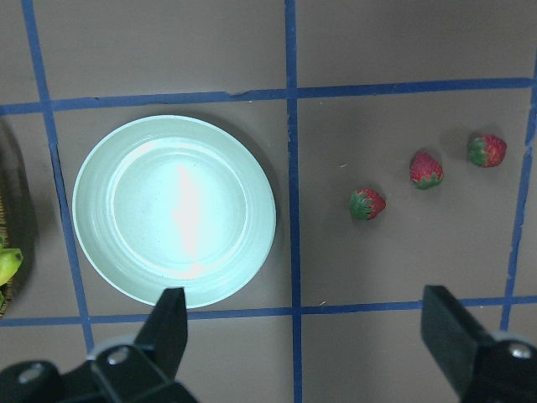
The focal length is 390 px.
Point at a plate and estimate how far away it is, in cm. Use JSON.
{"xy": [174, 210], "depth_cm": 40.2}
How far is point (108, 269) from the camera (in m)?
0.40
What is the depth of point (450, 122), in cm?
38.9
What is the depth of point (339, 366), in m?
0.46
